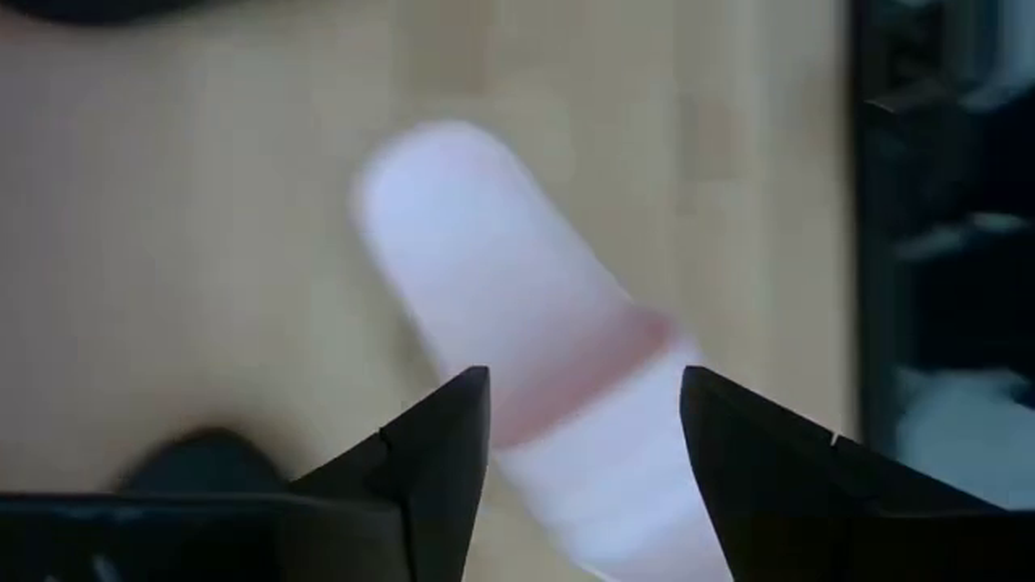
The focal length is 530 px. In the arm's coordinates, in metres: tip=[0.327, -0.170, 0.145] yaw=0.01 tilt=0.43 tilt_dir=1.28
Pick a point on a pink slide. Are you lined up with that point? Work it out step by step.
Pink slide: at (519, 306)
Where the gripper would land: (503, 354)
Error right in the picture ≈ 0.008 m
Error up in the picture ≈ 0.024 m
Picture right, in the arm's axes = (cos(yaw), sin(yaw)) = (cos(0.01), sin(0.01)) = (1.000, 0.010)
Picture up, in the arm's axes = (-sin(yaw), cos(yaw)) = (-0.010, 1.000)
Move = error right × picture right + error up × picture up = 0.008 × (1.000, 0.010) + 0.024 × (-0.010, 1.000) = (0.008, 0.024) m
Goal = tip + move = (0.327, -0.170) + (0.008, 0.024) = (0.335, -0.146) m
Distance to move = √(0.008² + 0.024²) = 0.025 m
Lined up (within 0.02 m)? 0.025 ≥ 0.02, so no
